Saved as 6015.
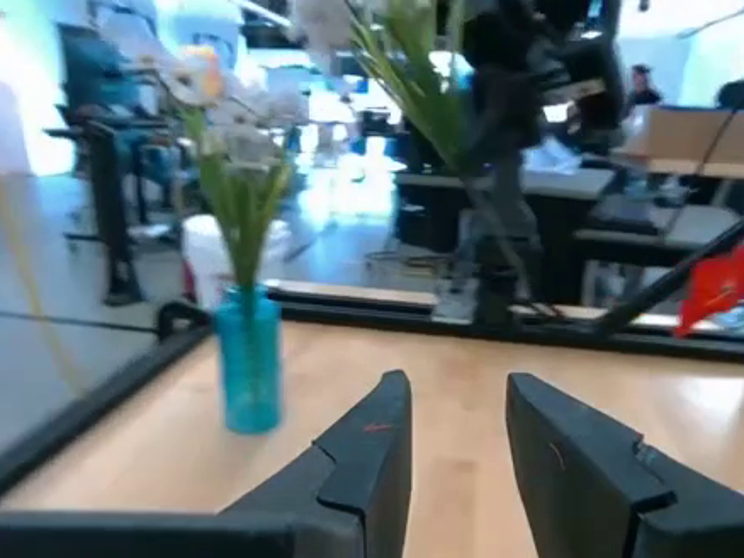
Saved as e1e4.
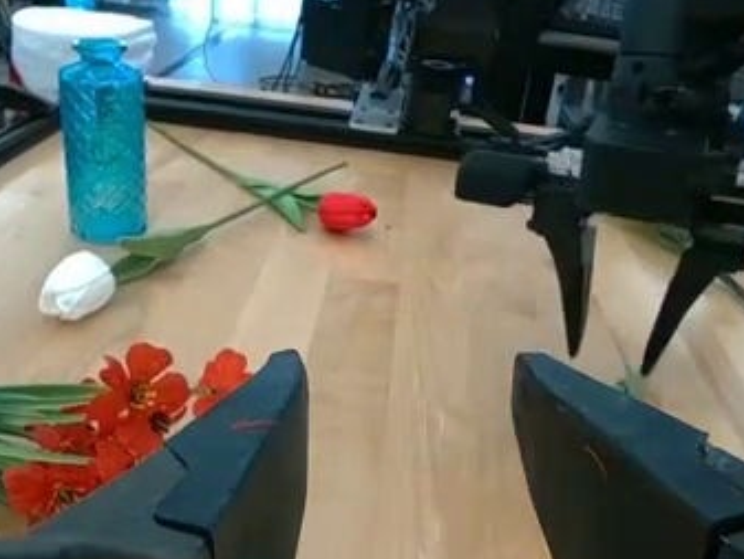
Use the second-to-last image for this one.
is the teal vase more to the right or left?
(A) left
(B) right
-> A
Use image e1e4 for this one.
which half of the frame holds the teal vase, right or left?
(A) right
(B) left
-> B
